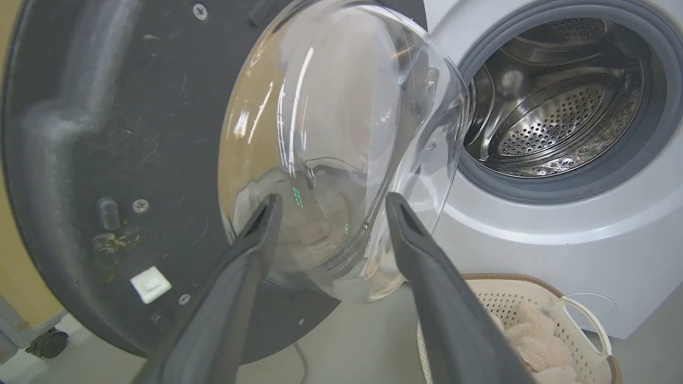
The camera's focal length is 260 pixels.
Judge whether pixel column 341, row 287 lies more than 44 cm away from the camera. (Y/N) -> N
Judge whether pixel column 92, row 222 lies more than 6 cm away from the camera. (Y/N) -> Y
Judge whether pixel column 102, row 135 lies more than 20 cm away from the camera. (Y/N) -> N
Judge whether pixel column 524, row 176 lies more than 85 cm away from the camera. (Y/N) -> N
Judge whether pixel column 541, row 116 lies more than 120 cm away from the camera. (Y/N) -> N
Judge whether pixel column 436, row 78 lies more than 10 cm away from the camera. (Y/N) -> Y
